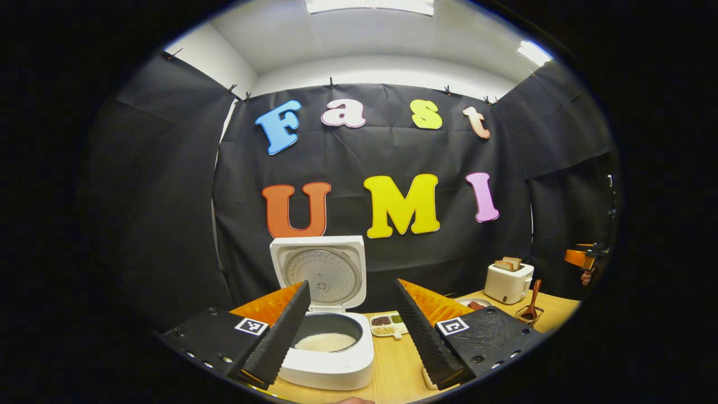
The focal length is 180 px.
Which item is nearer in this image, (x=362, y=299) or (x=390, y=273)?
(x=362, y=299)

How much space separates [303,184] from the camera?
755 millimetres

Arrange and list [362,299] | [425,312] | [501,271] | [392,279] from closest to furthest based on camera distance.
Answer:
1. [425,312]
2. [362,299]
3. [501,271]
4. [392,279]

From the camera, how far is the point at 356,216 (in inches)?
29.56

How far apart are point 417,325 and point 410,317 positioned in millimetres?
13

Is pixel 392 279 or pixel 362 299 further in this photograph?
pixel 392 279

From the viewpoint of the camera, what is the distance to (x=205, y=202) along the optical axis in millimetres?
597

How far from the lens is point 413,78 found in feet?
2.981

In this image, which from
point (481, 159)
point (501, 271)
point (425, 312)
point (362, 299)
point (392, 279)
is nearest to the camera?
point (425, 312)

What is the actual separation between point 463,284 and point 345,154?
94.3cm

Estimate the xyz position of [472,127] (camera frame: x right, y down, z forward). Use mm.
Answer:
(688, -532, 817)

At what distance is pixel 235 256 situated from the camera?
2.189ft

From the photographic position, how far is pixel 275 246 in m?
0.369

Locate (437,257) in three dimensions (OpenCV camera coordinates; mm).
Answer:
(367, 270, 735)

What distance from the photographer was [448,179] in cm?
77.5

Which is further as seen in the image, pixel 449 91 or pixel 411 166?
pixel 449 91

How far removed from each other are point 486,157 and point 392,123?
1.905 feet

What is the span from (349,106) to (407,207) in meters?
0.650

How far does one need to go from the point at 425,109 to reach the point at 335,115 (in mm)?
499

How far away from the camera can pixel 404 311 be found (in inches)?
4.27

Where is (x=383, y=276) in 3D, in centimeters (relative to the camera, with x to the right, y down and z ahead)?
(11.2, 35.4, 71.9)

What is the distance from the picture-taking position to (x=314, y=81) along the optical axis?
0.921 meters

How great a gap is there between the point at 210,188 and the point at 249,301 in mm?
655
